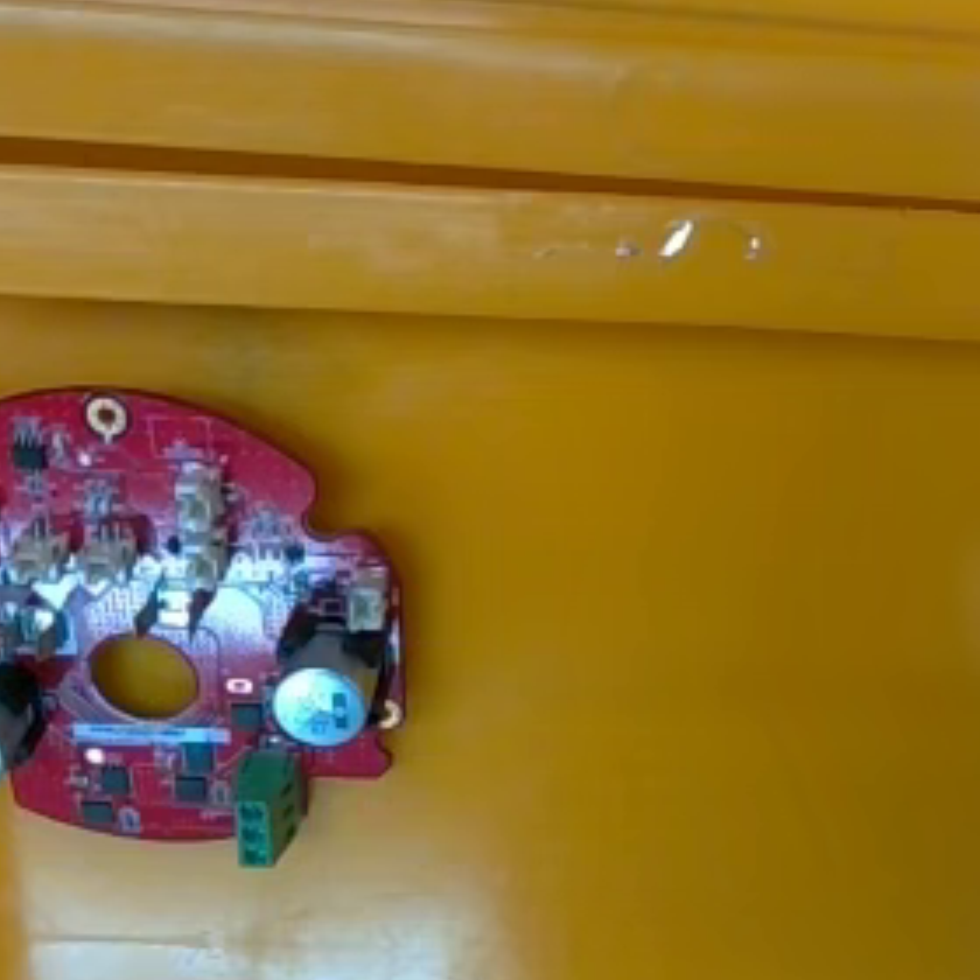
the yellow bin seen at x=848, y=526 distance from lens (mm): 244
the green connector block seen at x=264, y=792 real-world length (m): 0.020
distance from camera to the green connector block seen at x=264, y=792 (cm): 24.1
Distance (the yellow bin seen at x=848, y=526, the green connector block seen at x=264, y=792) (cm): 11.3
